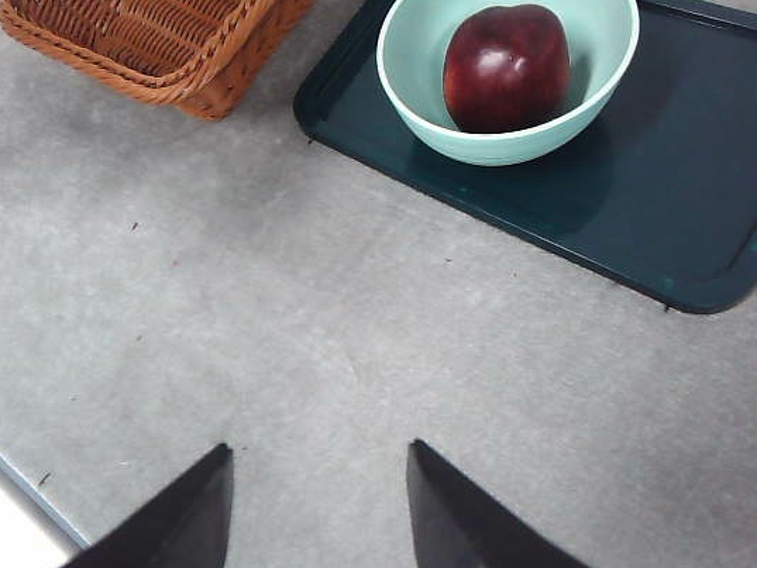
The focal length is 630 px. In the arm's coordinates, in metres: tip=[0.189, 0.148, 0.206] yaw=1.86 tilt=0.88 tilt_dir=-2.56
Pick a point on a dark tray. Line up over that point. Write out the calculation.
Dark tray: at (644, 202)
Where the gripper would land: (449, 557)
Offset right in the image ≈ 0.108 m
Offset up in the image ≈ 0.160 m
Image right, in the arm's axes = (cos(yaw), sin(yaw)) = (cos(1.86), sin(1.86)) = (-0.285, 0.958)
Image up, in the arm's axes = (-sin(yaw), cos(yaw)) = (-0.958, -0.285)
Move = offset right × image right + offset up × image up = 0.108 × (-0.285, 0.958) + 0.160 × (-0.958, -0.285) = (-0.184, 0.058) m
New position = tip + move = (0.189, 0.148) + (-0.184, 0.058) = (0.005, 0.206) m
Length of the move = √((-0.184)² + 0.058²) = 0.193 m
Already lined up (within 0.02 m)? 0.193 ≥ 0.02, so no
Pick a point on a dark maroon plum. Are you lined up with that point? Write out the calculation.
Dark maroon plum: at (503, 66)
Where the gripper would land: (449, 557)
Offset right in the image ≈ 0.051 m
Offset up in the image ≈ 0.206 m
Image right, in the arm's axes = (cos(yaw), sin(yaw)) = (cos(1.86), sin(1.86)) = (-0.285, 0.958)
Image up, in the arm's axes = (-sin(yaw), cos(yaw)) = (-0.958, -0.285)
Move = offset right × image right + offset up × image up = 0.051 × (-0.285, 0.958) + 0.206 × (-0.958, -0.285) = (-0.212, -0.010) m
New position = tip + move = (0.189, 0.148) + (-0.212, -0.010) = (-0.023, 0.138) m
Length of the move = √((-0.212)² + (-0.010)²) = 0.212 m
Lined up (within 0.02 m)? 0.212 ≥ 0.02, so no
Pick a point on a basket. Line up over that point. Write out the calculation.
Basket: at (158, 33)
Where the gripper would land: (449, 557)
Offset right in the image ≈ -0.169 m
Offset up in the image ≈ 0.343 m
Image right, in the arm's axes = (cos(yaw), sin(yaw)) = (cos(1.86), sin(1.86)) = (-0.285, 0.958)
Image up, in the arm's axes = (-sin(yaw), cos(yaw)) = (-0.958, -0.285)
Move = offset right × image right + offset up × image up = -0.169 × (-0.285, 0.958) + 0.343 × (-0.958, -0.285) = (-0.280, -0.260) m
New position = tip + move = (0.189, 0.148) + (-0.280, -0.260) = (-0.091, -0.112) m
Length of the move = √((-0.280)² + (-0.260)²) = 0.382 m
Already lined up (within 0.02 m)? 0.382 ≥ 0.02, so no
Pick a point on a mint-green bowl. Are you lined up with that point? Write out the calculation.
Mint-green bowl: at (419, 38)
Where the gripper would land: (449, 557)
Offset right in the image ≈ 0.012 m (as if seen from straight overhead; perspective puts the point's pixel left of the landing spot)
Offset up in the image ≈ 0.254 m
Image right, in the arm's axes = (cos(yaw), sin(yaw)) = (cos(1.86), sin(1.86)) = (-0.285, 0.958)
Image up, in the arm's axes = (-sin(yaw), cos(yaw)) = (-0.958, -0.285)
Move = offset right × image right + offset up × image up = 0.012 × (-0.285, 0.958) + 0.254 × (-0.958, -0.285) = (-0.247, -0.061) m
New position = tip + move = (0.189, 0.148) + (-0.247, -0.061) = (-0.058, 0.087) m
Length of the move = √((-0.247)² + (-0.061)²) = 0.254 m
Lined up (within 0.02 m)? 0.254 ≥ 0.02, so no
